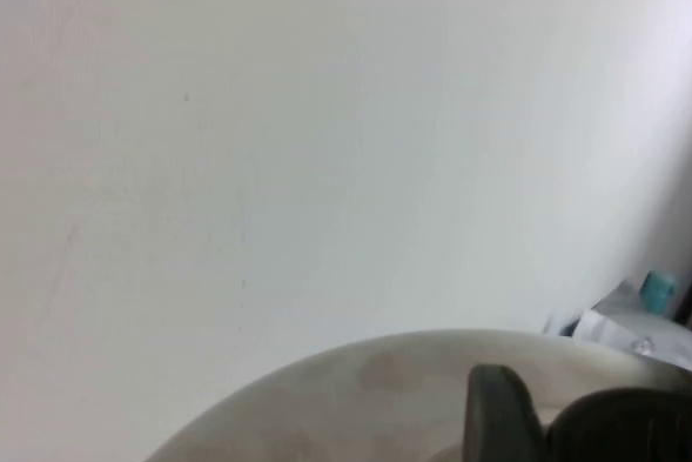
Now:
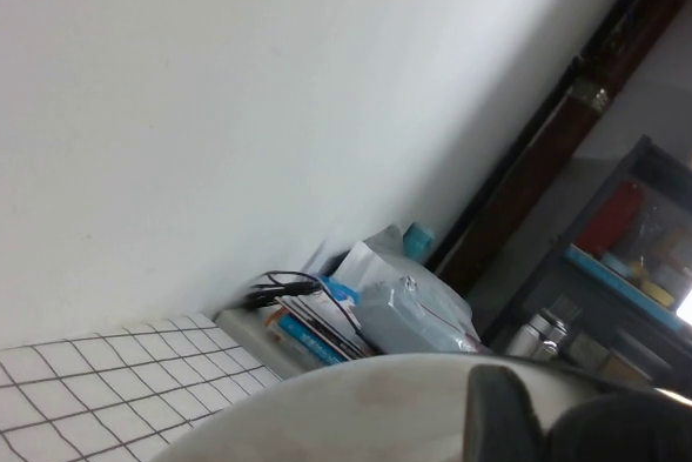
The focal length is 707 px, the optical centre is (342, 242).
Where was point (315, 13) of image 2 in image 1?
[487, 139]
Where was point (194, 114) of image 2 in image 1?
[404, 248]
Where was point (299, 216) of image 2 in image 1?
[518, 301]
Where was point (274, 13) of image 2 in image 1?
[451, 154]
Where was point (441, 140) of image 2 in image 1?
[653, 191]
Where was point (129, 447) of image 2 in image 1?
out of view
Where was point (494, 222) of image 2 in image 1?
out of view
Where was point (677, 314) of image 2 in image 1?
out of view
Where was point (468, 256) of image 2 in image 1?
out of view
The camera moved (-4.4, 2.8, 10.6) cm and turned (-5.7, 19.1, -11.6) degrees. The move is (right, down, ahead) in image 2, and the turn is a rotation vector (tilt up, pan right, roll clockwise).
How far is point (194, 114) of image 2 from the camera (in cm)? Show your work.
In image 1: (404, 248)
Lens distortion: small
Without the rotation = (404, 248) rotated by (5.7, -19.1, 11.6) degrees = (171, 165)
Shift in y = 165 − 114 = 51 px
Pixels from centre = 165 − 242 = -77 px
Depth = (focal length × move down − pixels from centre × move ahead) / shift = (707 × 2.8 − (-77) × 10.6) / 51 = (1979.6 − (-816.2)) / 51 = 2795.8 / 51 = 54.8 cm
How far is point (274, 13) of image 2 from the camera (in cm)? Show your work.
In image 1: (451, 154)
Lens distortion: small
Without the rotation = (451, 154) rotated by (5.7, -19.1, 11.6) degrees = (238, 81)
Shift in y = 81 − 13 = 68 px
Pixels from centre = 81 − 242 = -161 px
Depth = (focal length × move down − pixels from centre × move ahead) / shift = (707 × 2.8 − (-161) × 10.6) / 68 = (1979.6 − (-1706.6)) / 68 = 3686.2 / 68 = 54.2 cm
